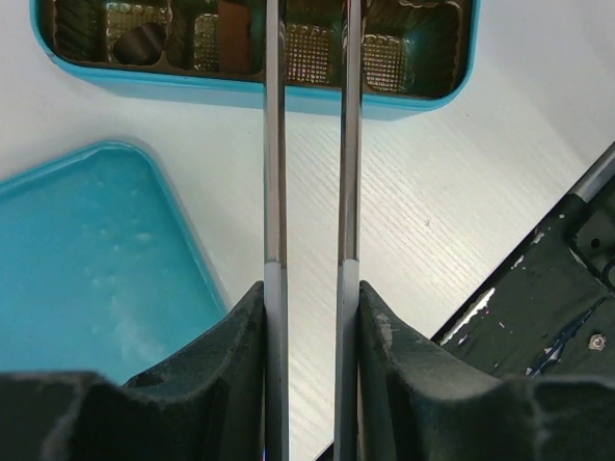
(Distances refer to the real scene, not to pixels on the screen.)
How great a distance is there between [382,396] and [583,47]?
0.279m

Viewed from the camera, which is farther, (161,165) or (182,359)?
(161,165)

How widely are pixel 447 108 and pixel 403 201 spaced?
5.9cm

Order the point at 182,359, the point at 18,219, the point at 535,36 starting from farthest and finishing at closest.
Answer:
the point at 535,36 > the point at 18,219 > the point at 182,359

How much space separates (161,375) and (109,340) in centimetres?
19.5

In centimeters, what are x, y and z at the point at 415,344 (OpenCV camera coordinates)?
(2.2, 2.3, 9.1)

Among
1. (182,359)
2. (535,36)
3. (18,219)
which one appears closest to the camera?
(182,359)

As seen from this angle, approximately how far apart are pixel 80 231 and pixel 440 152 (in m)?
0.204

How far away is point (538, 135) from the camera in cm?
26.5

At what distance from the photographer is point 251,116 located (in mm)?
245

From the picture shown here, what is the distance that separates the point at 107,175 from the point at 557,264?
268mm

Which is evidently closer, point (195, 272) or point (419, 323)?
point (195, 272)

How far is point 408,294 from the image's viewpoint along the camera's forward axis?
267mm

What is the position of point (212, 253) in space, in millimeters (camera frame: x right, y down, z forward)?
(-53, 13, 251)

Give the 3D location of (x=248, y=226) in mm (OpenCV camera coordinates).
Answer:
(-33, -2, 252)

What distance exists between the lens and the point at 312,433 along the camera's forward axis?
0.270 m

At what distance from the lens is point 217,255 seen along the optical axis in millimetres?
251

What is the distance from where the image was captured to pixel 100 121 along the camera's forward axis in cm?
23.7

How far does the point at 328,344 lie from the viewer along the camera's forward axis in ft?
0.869

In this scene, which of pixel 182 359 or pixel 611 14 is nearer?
pixel 182 359

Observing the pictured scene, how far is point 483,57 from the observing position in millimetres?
256

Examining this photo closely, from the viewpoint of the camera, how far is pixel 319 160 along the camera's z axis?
252 mm

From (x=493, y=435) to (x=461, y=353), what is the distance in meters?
0.259
